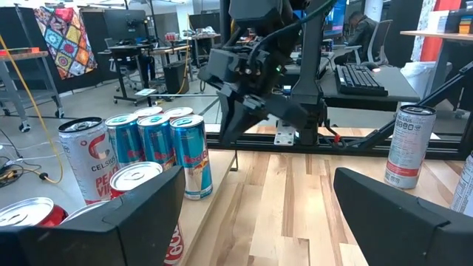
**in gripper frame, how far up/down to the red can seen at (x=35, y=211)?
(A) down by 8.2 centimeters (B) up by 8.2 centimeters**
(A)

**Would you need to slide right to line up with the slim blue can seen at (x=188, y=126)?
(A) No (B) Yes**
(A)

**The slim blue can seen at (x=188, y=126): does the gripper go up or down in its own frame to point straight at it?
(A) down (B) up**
(A)

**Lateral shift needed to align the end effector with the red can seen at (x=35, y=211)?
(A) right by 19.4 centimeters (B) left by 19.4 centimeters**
(B)

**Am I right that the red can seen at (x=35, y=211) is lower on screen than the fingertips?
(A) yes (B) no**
(A)

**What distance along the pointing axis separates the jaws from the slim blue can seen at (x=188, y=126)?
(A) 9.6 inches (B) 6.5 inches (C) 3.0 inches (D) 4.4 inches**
(A)

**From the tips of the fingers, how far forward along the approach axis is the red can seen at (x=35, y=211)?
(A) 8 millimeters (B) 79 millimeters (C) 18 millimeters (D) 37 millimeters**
(B)

